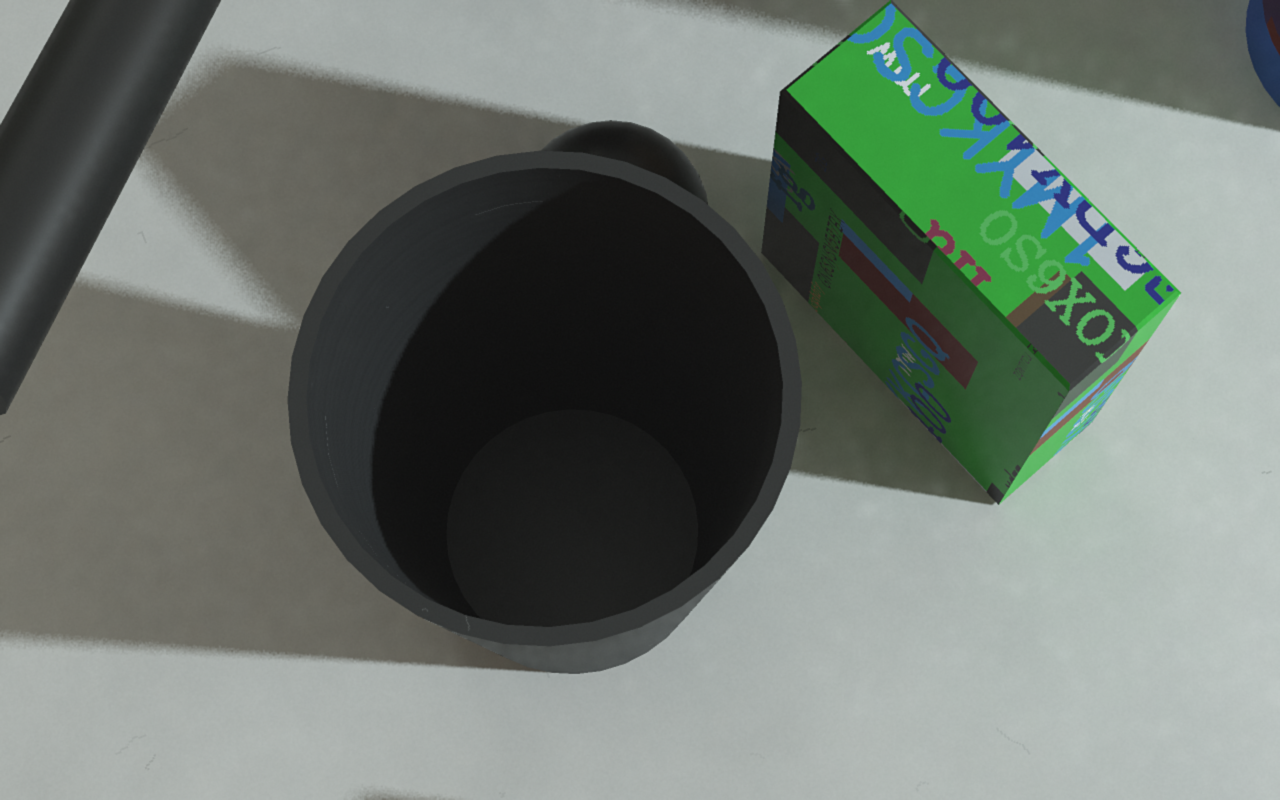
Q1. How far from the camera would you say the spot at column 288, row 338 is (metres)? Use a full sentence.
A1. The camera's distance to the spot at column 288, row 338 comes out to 0.478 m.

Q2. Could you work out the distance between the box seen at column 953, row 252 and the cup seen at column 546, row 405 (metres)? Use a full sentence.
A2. Taking depth into account, the box seen at column 953, row 252 and the cup seen at column 546, row 405 are 0.109 m apart.

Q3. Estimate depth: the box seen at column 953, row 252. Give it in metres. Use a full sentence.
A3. Relative to the camera, the box seen at column 953, row 252 sits at a depth of 0.389 m.

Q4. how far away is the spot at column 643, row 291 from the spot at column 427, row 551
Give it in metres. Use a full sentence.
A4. The distance separating the spot at column 427, row 551 and the spot at column 643, row 291 is roughly 0.071 m.

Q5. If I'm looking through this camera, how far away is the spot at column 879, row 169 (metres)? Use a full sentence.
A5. The camera sees the spot at column 879, row 169 at a depth of 0.393 m.

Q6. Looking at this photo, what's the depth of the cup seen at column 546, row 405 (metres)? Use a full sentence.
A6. In camera coordinates, the cup seen at column 546, row 405 has a depth of 0.465 m.

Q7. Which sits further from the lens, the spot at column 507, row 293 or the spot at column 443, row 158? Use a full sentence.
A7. Of the spot at column 443, row 158 and the spot at column 507, row 293, the more remote from the camera is the spot at column 443, row 158.

